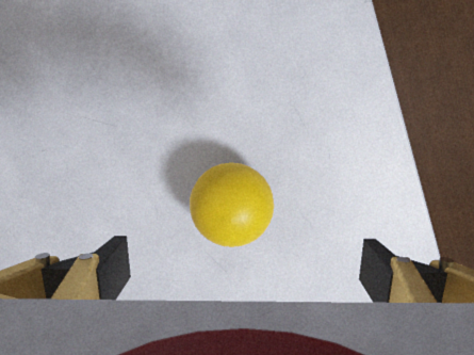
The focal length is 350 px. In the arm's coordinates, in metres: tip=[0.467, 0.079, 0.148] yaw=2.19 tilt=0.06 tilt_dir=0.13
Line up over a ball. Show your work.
Ball: at (231, 205)
Going straight down, the gripper lands at: (250, 186)
Offset right in the image ≈ -0.013 m
Offset up in the image ≈ -0.011 m
Image right, in the arm's axes = (cos(yaw), sin(yaw)) = (cos(2.19), sin(2.19)) = (-0.580, 0.814)
Image up, in the arm's axes = (-sin(yaw), cos(yaw)) = (-0.814, -0.580)
Move = offset right × image right + offset up × image up = -0.013 × (-0.580, 0.814) + (-0.011) × (-0.814, -0.580) = (0.016, -0.004) m
Target = tip + move = (0.467, 0.079) + (0.016, -0.004) = (0.483, 0.075) m
Length of the move = √(0.016² + (-0.004)²) = 0.016 m
Lined up to begin with (within 0.02 m)? 0.016 < 0.02, so yes
